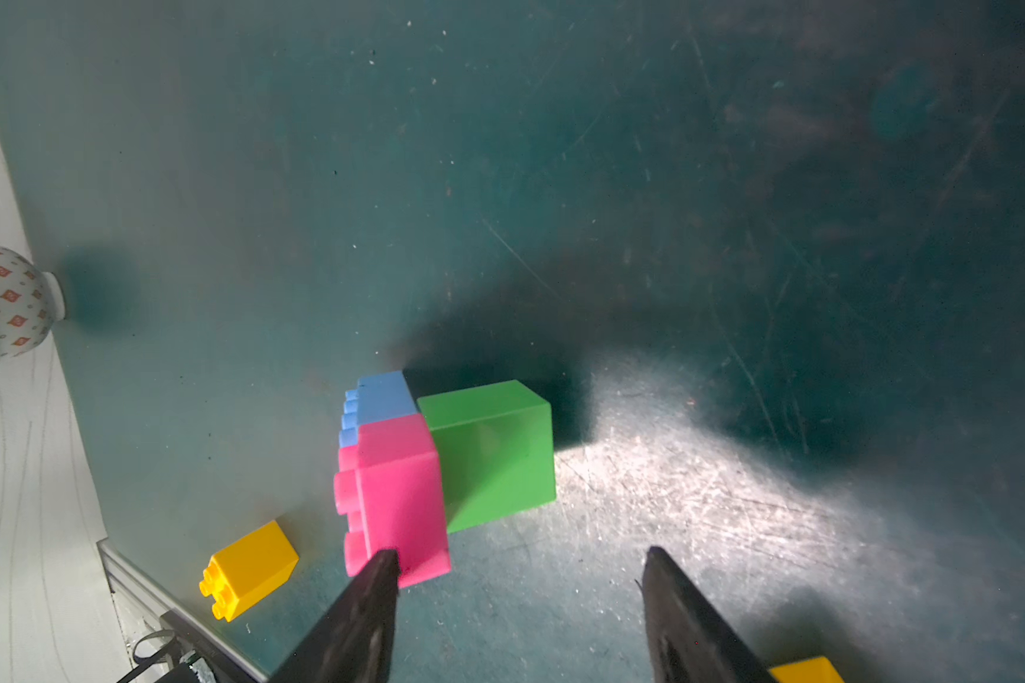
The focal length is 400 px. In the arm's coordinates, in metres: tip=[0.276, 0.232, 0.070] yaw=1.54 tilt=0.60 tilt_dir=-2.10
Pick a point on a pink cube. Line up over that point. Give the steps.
Pink cube: at (387, 481)
Where the gripper would land: (596, 468)
Gap right in the image ≈ -0.028 m
Gap up in the image ≈ 0.020 m (measured parallel to the ground, though from here the point appears below the landing spot)
Image right, in the arm's axes = (cos(yaw), sin(yaw)) = (cos(1.54), sin(1.54)) = (0.031, 1.000)
Image up, in the arm's axes = (-sin(yaw), cos(yaw)) = (-1.000, 0.031)
Move = gap right × image right + gap up × image up = -0.028 × (0.031, 1.000) + 0.020 × (-1.000, 0.031) = (-0.021, -0.027) m
Target = tip + move = (0.276, 0.232) + (-0.021, -0.027) = (0.255, 0.205) m
Length of the move = √((-0.021)² + (-0.027)²) = 0.034 m
Lined up already (within 0.02 m)? 0.034 ≥ 0.02, so no
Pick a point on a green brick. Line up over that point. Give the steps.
Green brick: at (490, 424)
Where the gripper would land: (596, 468)
Gap right in the image ≈ -0.022 m
Gap up in the image ≈ 0.023 m
Image right, in the arm's axes = (cos(yaw), sin(yaw)) = (cos(1.54), sin(1.54)) = (0.031, 1.000)
Image up, in the arm's axes = (-sin(yaw), cos(yaw)) = (-1.000, 0.031)
Move = gap right × image right + gap up × image up = -0.022 × (0.031, 1.000) + 0.023 × (-1.000, 0.031) = (-0.024, -0.021) m
Target = tip + move = (0.276, 0.232) + (-0.024, -0.021) = (0.252, 0.211) m
Length of the move = √((-0.024)² + (-0.021)²) = 0.032 m
Lined up already (within 0.02 m)? 0.032 ≥ 0.02, so no
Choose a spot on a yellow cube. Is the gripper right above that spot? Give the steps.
Yellow cube: at (249, 569)
Where the gripper would land: (596, 468)
Gap right in the image ≈ -0.216 m
Gap up in the image ≈ -0.112 m
Image right, in the arm's axes = (cos(yaw), sin(yaw)) = (cos(1.54), sin(1.54)) = (0.031, 1.000)
Image up, in the arm's axes = (-sin(yaw), cos(yaw)) = (-1.000, 0.031)
Move = gap right × image right + gap up × image up = -0.216 × (0.031, 1.000) + (-0.112) × (-1.000, 0.031) = (0.105, -0.219) m
Target = tip + move = (0.276, 0.232) + (0.105, -0.219) = (0.381, 0.013) m
Length of the move = √(0.105² + (-0.219)²) = 0.243 m
Lined up (within 0.02 m)? 0.243 ≥ 0.02, so no
